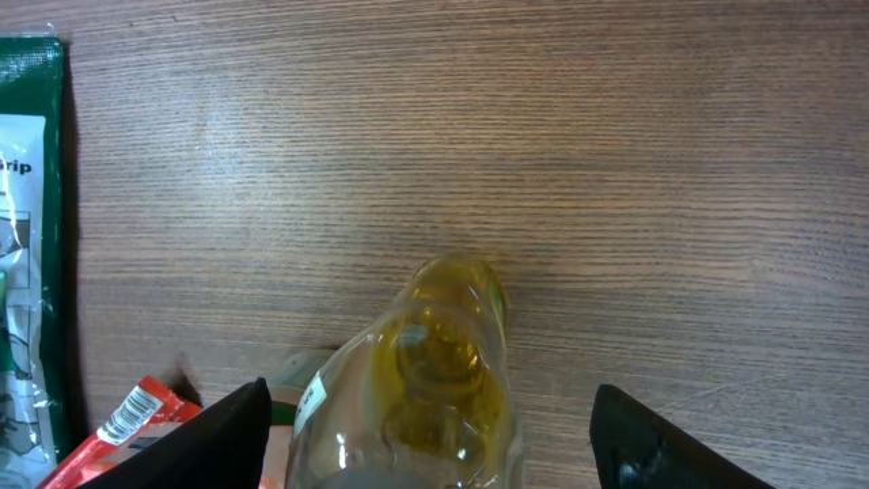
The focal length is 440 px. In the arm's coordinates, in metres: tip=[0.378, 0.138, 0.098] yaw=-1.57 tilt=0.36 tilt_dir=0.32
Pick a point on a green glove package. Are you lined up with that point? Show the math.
Green glove package: at (34, 439)
Where the gripper would land: (459, 298)
Gap right in the image ≈ -0.222 m
Gap up in the image ≈ -0.080 m
Image right, in the arm's axes = (cos(yaw), sin(yaw)) = (cos(-1.57), sin(-1.57)) = (0.001, -1.000)
Image up, in the arm's axes = (-sin(yaw), cos(yaw)) = (1.000, 0.001)
Move = gap right * image right + gap up * image up = -0.222 * (0.001, -1.000) + (-0.080) * (1.000, 0.001) = (-0.080, 0.222) m
Target = tip + move = (0.378, 0.138) + (-0.080, 0.222) = (0.298, 0.360) m
Distance to move = sqrt((-0.080)^2 + 0.222^2) = 0.236 m
Lined up (within 0.02 m)? 0.236 >= 0.02, so no
